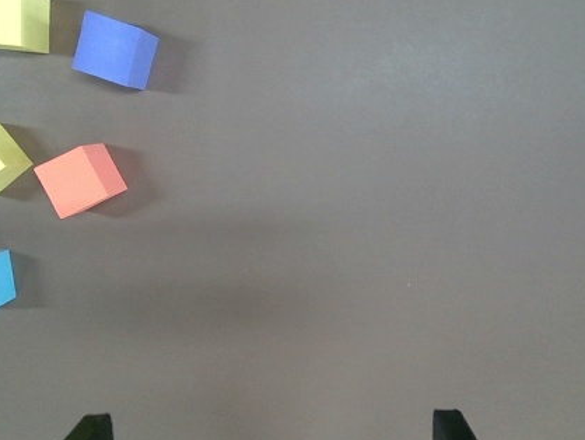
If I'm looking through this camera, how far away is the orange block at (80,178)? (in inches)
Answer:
22.4
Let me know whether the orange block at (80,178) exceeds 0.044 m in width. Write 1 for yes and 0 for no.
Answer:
1
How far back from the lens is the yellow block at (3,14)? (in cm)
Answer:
54.2
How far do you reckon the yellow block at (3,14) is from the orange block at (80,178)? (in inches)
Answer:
7.1
